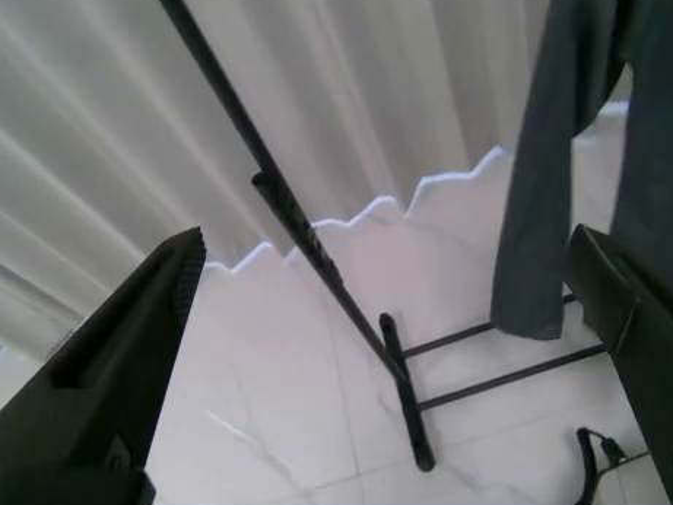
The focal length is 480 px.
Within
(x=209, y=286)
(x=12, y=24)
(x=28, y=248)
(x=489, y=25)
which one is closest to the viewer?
(x=12, y=24)

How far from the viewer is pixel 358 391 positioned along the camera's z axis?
119.6 cm

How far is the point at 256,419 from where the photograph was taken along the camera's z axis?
124.7cm

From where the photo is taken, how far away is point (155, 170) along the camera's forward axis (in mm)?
1298

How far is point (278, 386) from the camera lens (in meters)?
1.28

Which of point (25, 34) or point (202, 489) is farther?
point (202, 489)

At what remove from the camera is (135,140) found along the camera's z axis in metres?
1.22

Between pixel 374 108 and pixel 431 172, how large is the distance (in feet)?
1.08

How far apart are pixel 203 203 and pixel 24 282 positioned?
0.62 metres

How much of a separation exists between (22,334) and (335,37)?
54.93 inches

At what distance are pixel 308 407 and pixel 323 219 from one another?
610 mm

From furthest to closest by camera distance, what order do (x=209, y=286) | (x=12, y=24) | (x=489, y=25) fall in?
(x=209, y=286), (x=489, y=25), (x=12, y=24)

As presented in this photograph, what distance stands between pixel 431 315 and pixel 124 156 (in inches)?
35.70

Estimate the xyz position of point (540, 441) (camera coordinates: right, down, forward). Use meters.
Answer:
(0.432, 0.400, 0.987)

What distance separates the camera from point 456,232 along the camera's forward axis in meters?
1.38

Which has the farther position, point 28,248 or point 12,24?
point 28,248

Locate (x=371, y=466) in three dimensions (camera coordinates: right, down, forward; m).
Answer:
(0.080, 0.490, 1.079)

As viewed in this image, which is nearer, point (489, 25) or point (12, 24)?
point (12, 24)

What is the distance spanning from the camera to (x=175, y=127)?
1206mm

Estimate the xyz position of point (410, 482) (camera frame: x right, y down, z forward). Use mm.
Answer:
(163, 504, 1029)

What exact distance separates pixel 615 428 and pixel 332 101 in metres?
1.01

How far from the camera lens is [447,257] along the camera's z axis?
134.1 centimetres

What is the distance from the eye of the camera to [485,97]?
4.344 feet
